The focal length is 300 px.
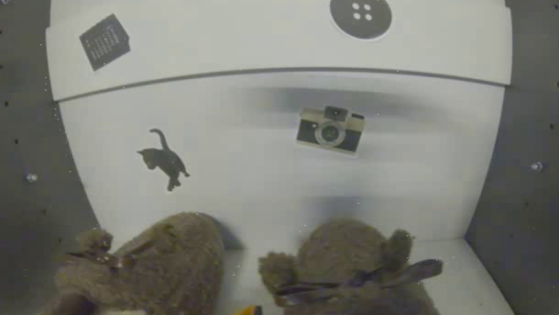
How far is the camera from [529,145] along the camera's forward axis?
0.156 metres

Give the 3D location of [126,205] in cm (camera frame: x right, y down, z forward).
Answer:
(-13.2, 4.3, 23.1)

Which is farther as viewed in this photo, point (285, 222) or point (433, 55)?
point (285, 222)

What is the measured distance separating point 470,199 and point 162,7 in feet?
0.962

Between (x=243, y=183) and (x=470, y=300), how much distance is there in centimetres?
20.2

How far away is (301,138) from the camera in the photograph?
207mm

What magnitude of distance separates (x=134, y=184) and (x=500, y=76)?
0.997 feet

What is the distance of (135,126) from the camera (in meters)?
0.204

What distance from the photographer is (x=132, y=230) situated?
243 millimetres

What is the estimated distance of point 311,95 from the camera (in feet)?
0.642

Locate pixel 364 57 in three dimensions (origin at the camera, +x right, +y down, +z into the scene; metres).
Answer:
(0.055, -0.078, 0.185)

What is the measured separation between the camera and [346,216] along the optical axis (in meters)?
0.230

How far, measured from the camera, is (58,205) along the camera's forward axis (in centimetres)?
19.0

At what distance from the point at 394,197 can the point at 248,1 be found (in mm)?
195

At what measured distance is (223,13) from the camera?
0.577ft

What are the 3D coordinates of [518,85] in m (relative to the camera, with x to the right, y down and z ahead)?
(0.171, -0.069, 0.162)

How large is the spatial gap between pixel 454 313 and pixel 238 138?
0.210m

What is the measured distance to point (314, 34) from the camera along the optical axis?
18.1cm

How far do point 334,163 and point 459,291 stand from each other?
0.489 ft

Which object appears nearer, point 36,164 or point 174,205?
point 36,164

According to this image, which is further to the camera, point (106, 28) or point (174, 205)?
point (174, 205)
